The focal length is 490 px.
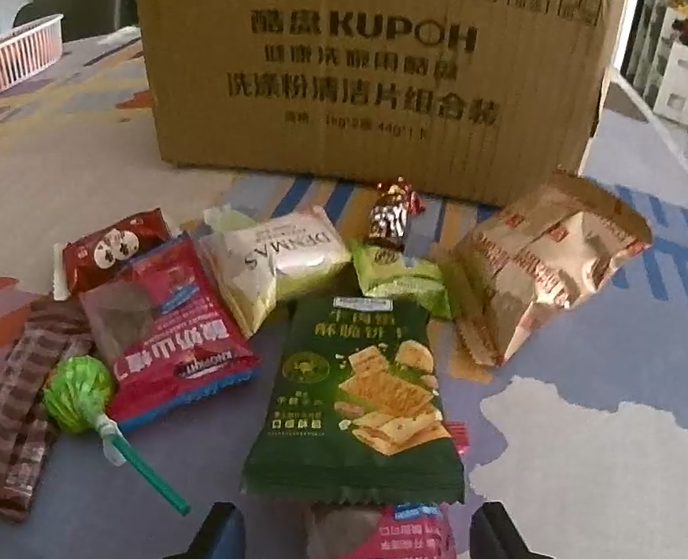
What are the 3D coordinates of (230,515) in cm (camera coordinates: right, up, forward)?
(-2.5, -5.0, 9.4)

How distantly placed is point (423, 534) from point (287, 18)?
0.695 ft

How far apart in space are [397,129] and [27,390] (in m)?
0.196

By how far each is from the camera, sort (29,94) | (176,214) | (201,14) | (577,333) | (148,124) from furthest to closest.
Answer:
(29,94) → (148,124) → (176,214) → (201,14) → (577,333)

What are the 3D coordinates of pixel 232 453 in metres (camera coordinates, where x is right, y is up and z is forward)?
(-0.035, -0.053, 0.140)

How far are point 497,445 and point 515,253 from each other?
0.219 ft

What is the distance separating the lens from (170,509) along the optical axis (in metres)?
0.125

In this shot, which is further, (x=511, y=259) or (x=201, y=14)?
(x=201, y=14)

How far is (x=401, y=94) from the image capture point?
215mm

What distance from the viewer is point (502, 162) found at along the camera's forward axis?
224 mm

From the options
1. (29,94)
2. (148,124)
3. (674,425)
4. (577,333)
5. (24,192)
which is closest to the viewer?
(674,425)

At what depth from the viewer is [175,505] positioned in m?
0.106

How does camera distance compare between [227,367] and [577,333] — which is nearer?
[227,367]

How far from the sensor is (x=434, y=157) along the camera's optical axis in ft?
0.765

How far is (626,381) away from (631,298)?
0.054 meters

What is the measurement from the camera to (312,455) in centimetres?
10.8

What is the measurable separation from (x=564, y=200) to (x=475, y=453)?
10.2 cm

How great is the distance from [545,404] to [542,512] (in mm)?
41

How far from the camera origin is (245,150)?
0.844 ft

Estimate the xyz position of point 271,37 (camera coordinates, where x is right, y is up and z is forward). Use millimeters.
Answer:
(-34, 117, 209)

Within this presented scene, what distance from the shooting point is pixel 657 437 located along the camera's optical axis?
0.473 ft

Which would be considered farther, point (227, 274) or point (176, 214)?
point (176, 214)

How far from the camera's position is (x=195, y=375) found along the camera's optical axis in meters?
0.149
